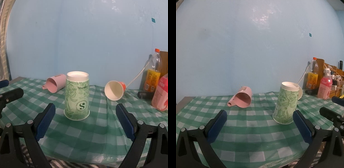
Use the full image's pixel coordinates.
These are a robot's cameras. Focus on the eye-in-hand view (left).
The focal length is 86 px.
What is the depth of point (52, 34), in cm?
42.0
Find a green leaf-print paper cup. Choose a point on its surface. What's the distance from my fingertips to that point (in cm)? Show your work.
Where the fingertips would meet: pixel (86, 105), depth ≈ 12.9 cm
Green leaf-print paper cup: pixel (77, 97), depth ≈ 21.7 cm
Forward = object depth - fingertip depth = 21.7 - 12.9 = 8.8 cm
Right of the fingertips ≈ -2.3 cm
Down from the fingertips ≈ 0.3 cm
Distance = √(forward² + right² + down²) = √(8.8² + (-2.3)² + 0.3²) = 9.1 cm
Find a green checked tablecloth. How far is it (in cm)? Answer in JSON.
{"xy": [100, 129], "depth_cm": 21.2}
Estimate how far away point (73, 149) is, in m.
0.147
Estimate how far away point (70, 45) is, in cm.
43.5
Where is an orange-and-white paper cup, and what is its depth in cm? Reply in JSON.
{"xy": [115, 89], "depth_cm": 39.1}
